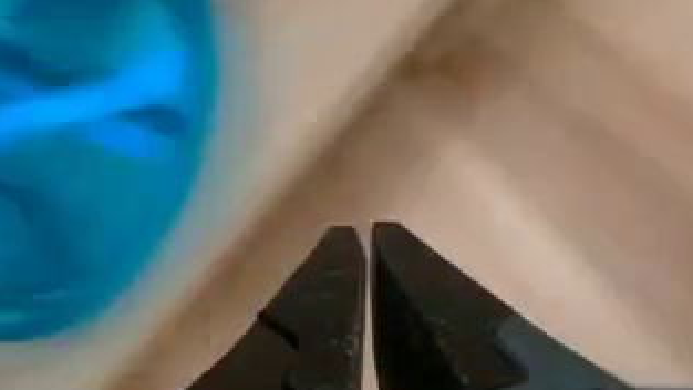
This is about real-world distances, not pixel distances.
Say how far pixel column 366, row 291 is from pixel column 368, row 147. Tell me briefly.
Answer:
Looks like 16.8 cm.
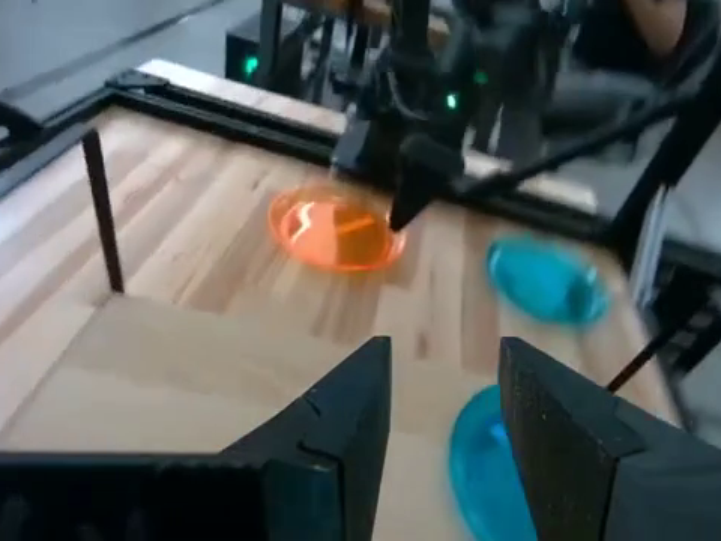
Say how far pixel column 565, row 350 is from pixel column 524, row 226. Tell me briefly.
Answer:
Looks like 23.9 cm.
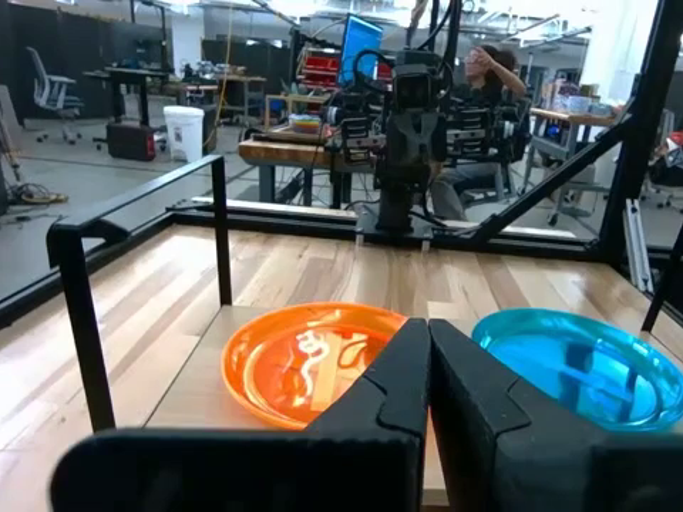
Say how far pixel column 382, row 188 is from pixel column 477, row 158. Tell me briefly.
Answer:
Looks like 19.2 cm.
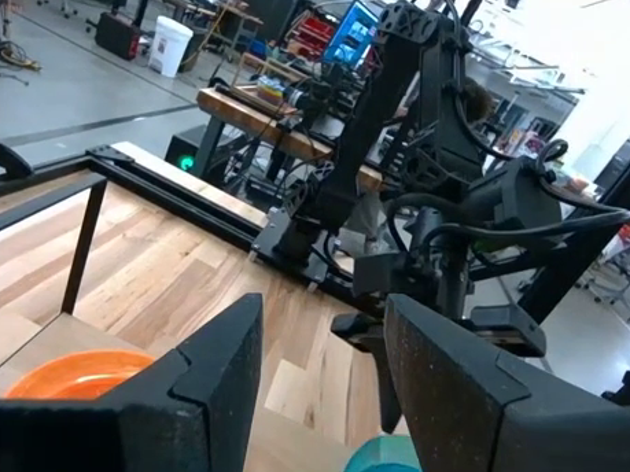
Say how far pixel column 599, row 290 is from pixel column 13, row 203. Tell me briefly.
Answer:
Looks like 572.6 cm.
